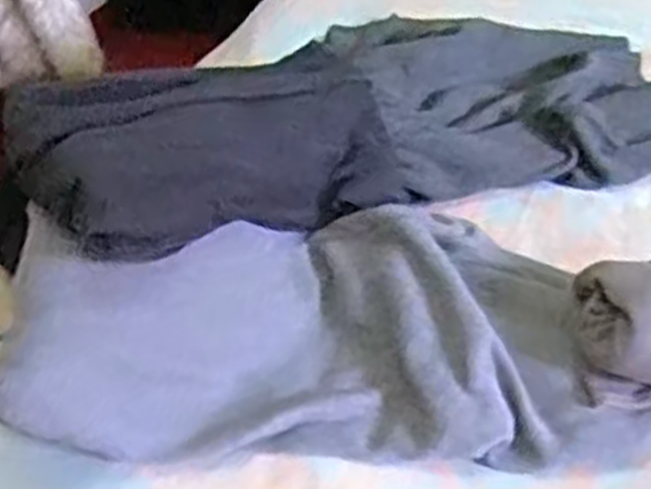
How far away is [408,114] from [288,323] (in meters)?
0.293

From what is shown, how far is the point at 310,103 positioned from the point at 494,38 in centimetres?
33.3

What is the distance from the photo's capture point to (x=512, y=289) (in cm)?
75.0

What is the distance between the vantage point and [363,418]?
69.6 centimetres

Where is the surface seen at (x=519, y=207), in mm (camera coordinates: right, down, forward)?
(185, -35, 899)

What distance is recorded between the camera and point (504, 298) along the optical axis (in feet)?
2.421

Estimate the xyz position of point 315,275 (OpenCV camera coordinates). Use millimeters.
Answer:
(-9, 27, 801)

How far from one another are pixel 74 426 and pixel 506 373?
1.021ft

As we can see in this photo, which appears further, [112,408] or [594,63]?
[594,63]

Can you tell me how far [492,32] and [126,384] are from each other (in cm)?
66.2

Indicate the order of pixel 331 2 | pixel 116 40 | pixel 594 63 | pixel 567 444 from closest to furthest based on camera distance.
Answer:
pixel 567 444 < pixel 594 63 < pixel 331 2 < pixel 116 40

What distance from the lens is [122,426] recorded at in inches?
26.82

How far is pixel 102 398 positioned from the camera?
67.6cm

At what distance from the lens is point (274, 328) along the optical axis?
76.5cm

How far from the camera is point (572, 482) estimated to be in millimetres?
634

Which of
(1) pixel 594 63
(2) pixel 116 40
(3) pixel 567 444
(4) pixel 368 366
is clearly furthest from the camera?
(2) pixel 116 40

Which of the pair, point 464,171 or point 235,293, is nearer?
point 235,293

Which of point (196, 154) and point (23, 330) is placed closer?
point (23, 330)

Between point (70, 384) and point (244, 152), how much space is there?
26.5 centimetres

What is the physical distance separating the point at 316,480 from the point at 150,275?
7.95 inches

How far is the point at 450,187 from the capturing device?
0.912 metres

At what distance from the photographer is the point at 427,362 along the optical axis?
0.695 metres

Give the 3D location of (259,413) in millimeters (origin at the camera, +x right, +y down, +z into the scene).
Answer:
(-50, 128, 710)
